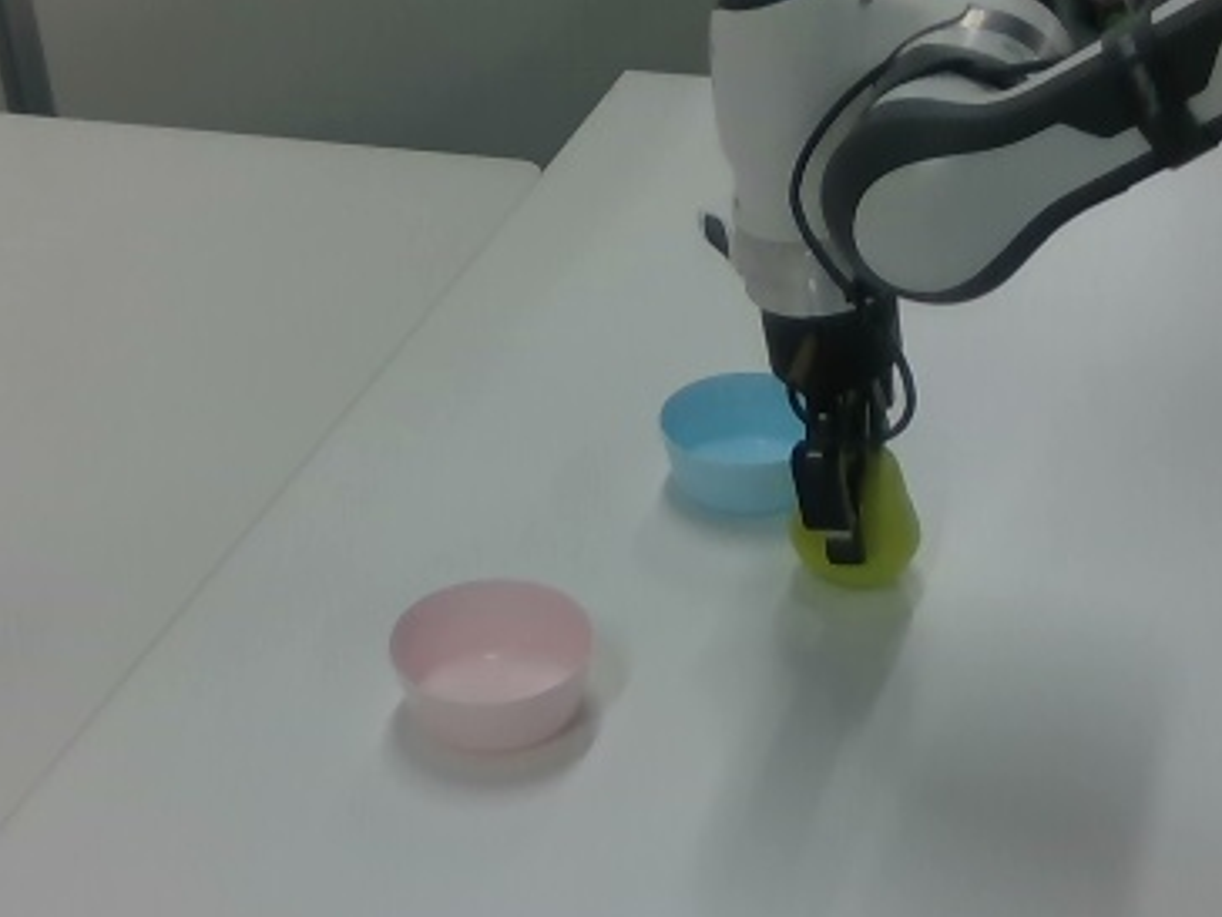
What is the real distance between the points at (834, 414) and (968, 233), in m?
0.217
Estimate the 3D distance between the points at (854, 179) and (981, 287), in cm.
8.0
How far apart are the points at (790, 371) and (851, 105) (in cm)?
16.4
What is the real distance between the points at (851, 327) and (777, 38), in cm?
17.2
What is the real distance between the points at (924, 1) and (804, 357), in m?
0.204
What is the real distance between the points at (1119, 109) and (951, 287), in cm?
11.0
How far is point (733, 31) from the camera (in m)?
1.000
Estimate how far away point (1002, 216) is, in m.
0.918
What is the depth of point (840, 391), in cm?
112.0
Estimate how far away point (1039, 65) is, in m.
0.969
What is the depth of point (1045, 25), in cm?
99.2
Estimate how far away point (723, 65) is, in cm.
101.6
